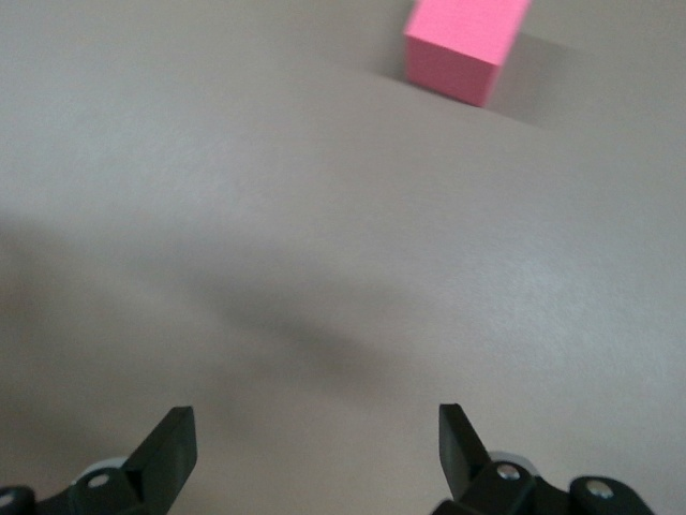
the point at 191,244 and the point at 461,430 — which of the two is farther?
the point at 191,244

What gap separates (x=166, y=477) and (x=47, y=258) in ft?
0.980

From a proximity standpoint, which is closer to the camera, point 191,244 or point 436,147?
point 436,147

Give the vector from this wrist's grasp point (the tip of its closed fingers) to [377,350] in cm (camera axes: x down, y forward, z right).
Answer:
(0.5, 13.2, 3.4)

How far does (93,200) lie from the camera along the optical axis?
33.9 centimetres

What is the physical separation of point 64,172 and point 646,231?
1.465 feet

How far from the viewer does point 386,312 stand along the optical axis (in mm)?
297

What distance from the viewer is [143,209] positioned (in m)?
0.332

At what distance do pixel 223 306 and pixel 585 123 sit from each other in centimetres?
29.2

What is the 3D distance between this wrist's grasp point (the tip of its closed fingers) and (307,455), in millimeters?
157

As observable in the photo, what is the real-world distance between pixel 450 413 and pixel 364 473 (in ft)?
0.601

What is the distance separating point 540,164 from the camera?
28.8 cm

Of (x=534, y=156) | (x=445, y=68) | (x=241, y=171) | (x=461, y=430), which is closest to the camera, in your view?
(x=461, y=430)

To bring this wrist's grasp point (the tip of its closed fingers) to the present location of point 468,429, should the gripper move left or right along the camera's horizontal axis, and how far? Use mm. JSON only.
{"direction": "right", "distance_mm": 49}

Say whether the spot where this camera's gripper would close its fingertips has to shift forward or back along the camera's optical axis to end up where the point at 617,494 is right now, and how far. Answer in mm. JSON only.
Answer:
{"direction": "back", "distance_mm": 72}

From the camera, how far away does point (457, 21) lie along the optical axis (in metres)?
0.244

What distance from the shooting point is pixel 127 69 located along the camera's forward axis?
0.344m

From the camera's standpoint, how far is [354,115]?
31.1 cm

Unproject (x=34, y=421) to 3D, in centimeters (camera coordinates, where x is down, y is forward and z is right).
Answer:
(13.0, 33.0, -25.0)

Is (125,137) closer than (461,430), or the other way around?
(461,430)

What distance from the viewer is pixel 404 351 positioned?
0.960ft

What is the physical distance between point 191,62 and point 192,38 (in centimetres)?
2.1

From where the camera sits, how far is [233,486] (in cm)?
30.4

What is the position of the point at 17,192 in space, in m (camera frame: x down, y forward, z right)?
(-0.057, 0.351, -0.280)

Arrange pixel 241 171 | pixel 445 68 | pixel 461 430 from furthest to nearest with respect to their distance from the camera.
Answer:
1. pixel 241 171
2. pixel 445 68
3. pixel 461 430

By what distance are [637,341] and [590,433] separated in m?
0.068

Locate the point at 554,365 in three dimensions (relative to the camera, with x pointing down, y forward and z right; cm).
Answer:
(7.1, 27.7, 14.1)
